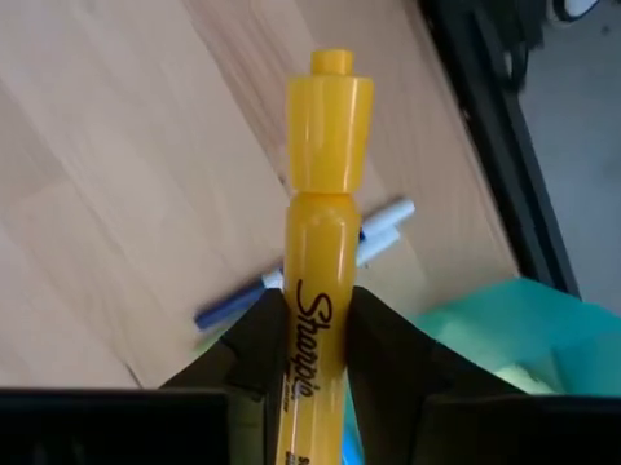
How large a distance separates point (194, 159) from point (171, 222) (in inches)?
1.46

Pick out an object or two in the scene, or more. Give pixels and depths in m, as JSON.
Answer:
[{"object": "yellow marker", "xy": [322, 221], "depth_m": 0.090}]

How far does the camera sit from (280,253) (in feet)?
0.768

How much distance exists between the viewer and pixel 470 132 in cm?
22.8

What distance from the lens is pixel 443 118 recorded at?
223 millimetres

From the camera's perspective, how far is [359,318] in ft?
0.286

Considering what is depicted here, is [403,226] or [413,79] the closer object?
[413,79]

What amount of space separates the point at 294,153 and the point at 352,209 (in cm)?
1.8

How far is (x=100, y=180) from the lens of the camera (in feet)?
0.688

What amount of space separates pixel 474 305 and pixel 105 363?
8.61 inches

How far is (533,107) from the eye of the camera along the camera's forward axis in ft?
2.271

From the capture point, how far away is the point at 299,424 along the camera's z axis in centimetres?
9.7

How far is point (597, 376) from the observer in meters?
0.229

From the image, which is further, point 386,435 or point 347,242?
point 347,242

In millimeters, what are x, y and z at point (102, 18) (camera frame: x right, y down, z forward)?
(-98, -101, 188)

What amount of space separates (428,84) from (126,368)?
23.5 cm

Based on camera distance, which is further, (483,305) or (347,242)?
(483,305)

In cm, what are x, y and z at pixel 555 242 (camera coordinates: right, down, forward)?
(13.9, 0.6, 25.0)
